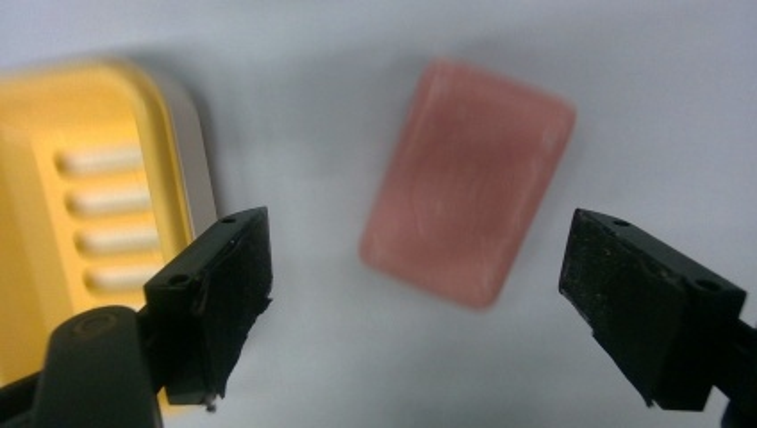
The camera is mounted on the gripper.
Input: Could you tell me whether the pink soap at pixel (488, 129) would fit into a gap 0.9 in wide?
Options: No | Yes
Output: No
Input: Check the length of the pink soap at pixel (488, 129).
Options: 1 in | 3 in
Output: 3 in
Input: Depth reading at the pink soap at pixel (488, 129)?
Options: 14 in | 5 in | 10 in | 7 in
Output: 5 in
